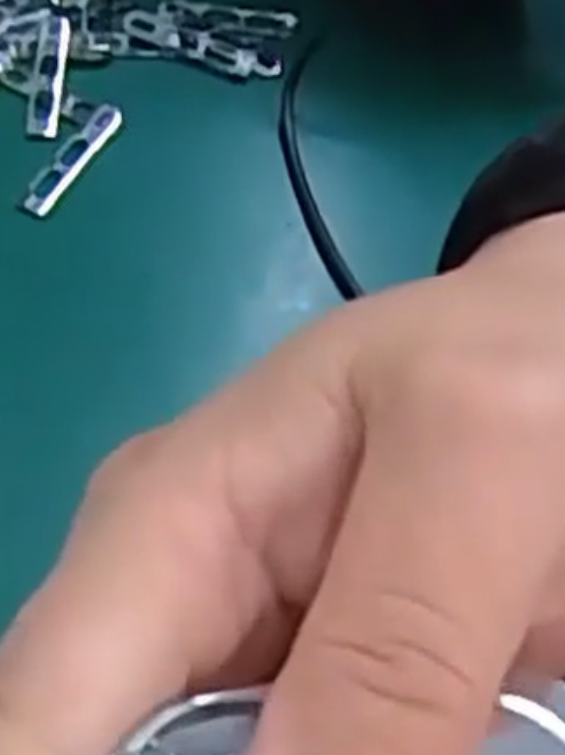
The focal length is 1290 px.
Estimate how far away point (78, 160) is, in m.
0.373
